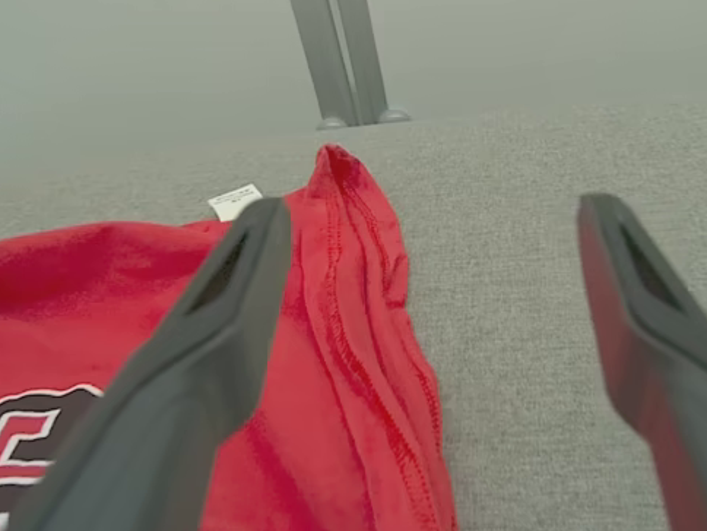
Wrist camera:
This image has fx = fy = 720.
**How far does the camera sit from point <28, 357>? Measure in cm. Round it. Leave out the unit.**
29

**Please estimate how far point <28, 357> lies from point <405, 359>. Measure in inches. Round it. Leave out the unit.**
6

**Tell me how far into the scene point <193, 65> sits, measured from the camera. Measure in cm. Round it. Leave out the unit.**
77

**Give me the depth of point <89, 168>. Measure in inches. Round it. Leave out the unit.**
19

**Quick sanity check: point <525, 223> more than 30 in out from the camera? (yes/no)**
No

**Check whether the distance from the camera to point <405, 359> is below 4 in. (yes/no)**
No

